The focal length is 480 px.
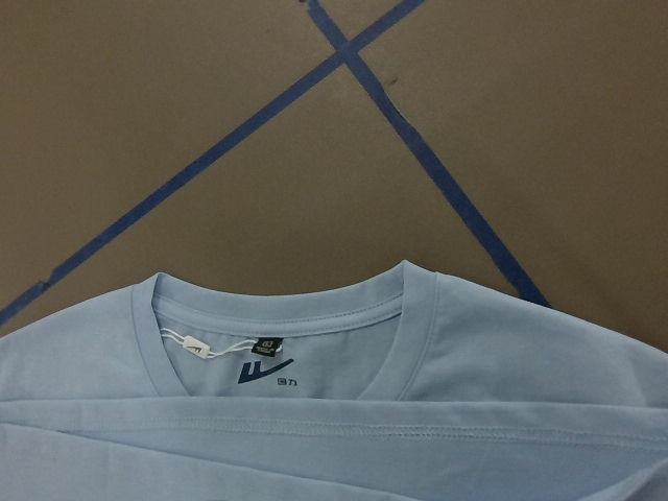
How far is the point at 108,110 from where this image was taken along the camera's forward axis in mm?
359

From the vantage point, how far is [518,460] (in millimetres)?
239

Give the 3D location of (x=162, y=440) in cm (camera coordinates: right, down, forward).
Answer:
(-10.5, 11.7, 29.3)

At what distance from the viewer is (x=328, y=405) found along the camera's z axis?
0.270 m

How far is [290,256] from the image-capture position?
0.966 feet

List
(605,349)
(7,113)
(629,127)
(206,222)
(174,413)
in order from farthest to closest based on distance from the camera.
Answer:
(7,113) > (206,222) > (174,413) > (629,127) > (605,349)

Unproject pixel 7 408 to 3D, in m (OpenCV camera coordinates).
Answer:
(-0.225, 0.110, 0.330)

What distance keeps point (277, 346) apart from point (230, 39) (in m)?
0.216

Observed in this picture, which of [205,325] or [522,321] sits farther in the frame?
[205,325]

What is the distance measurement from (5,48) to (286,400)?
14.99 inches

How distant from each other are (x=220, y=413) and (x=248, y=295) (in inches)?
2.81

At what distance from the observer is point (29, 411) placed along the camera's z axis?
32.4cm

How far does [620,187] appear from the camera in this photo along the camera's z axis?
0.250 meters

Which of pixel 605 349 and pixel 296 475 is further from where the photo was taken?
pixel 296 475

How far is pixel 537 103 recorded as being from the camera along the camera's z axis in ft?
0.887

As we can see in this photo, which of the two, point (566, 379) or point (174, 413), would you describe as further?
point (174, 413)

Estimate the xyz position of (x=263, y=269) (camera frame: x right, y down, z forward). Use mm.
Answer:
(-44, 13, 298)

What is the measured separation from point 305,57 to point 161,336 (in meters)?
0.204

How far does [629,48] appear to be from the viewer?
0.859 ft

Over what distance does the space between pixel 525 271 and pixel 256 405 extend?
169mm

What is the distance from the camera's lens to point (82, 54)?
37.8cm

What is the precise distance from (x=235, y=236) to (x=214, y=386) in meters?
0.093

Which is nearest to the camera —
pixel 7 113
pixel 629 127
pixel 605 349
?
pixel 605 349
